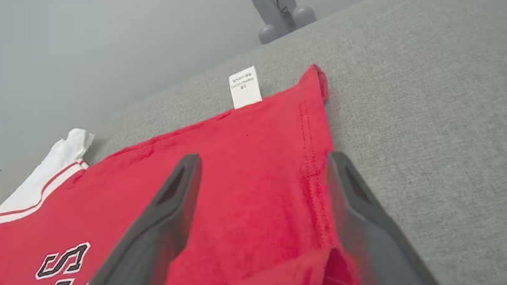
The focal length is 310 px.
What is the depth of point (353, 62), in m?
0.24
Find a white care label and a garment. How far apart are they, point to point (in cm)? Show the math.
White care label: pixel (244, 86), depth: about 25.5 cm
Garment: pixel (46, 222), depth: about 30.2 cm
Gap in the image plane: about 23.4 cm
Depth gap = 30.2 - 25.5 = 4.7 cm
Distance = sqrt(gap in the image plane^2 + depth gap^2) = sqrt(23.4^2 + 4.7^2) = 23.9 cm
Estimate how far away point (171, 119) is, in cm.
32.3
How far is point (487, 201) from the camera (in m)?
0.14
